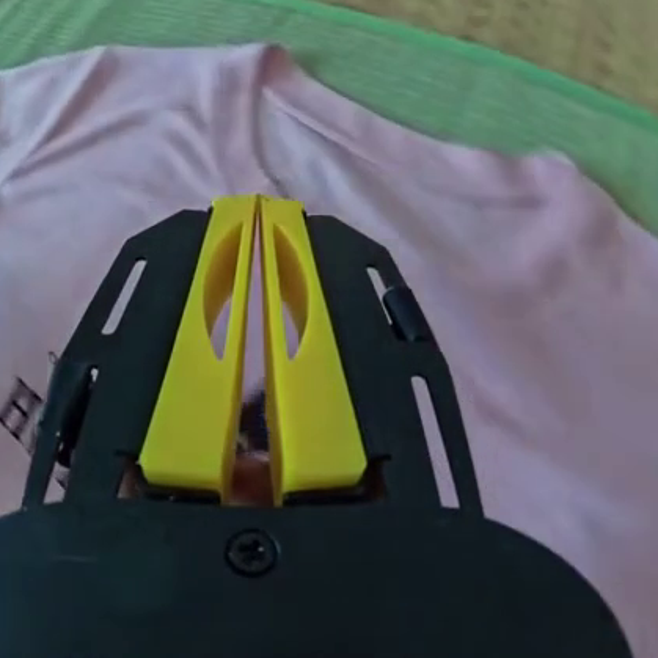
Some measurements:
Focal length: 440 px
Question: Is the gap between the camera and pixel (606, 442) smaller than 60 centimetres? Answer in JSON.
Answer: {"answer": true}

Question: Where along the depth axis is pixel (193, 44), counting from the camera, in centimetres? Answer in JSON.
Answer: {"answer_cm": 31.3}

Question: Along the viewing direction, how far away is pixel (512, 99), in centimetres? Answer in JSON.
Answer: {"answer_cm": 28.1}

